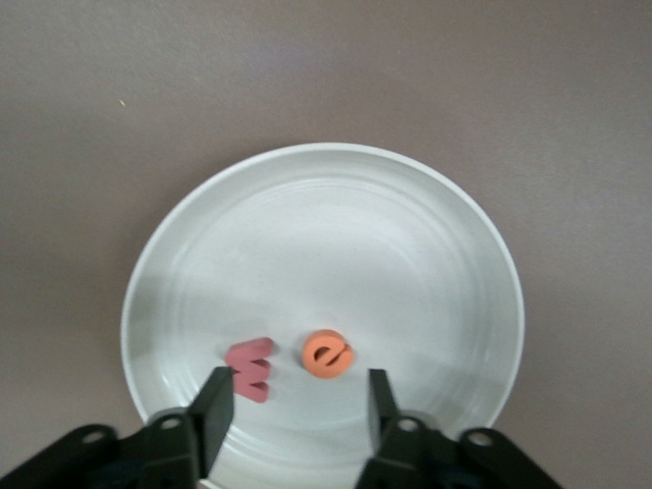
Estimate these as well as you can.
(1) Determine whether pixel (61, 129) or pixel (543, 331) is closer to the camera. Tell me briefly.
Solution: Pixel (61, 129), it seems.
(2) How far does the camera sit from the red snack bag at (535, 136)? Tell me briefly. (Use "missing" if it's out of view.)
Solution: missing
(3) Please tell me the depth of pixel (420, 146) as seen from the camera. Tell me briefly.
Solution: Depth: 0.202 meters.
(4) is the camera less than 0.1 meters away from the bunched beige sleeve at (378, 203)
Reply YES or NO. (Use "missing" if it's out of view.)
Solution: missing
